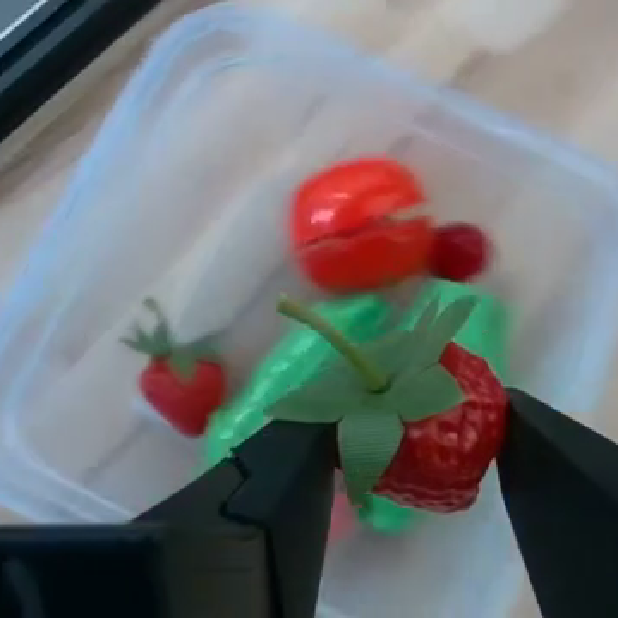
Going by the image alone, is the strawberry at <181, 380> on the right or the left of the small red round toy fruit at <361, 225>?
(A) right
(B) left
B

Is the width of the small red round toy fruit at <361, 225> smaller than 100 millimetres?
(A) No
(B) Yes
B

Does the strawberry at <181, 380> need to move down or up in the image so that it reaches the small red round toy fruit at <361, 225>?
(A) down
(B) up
B

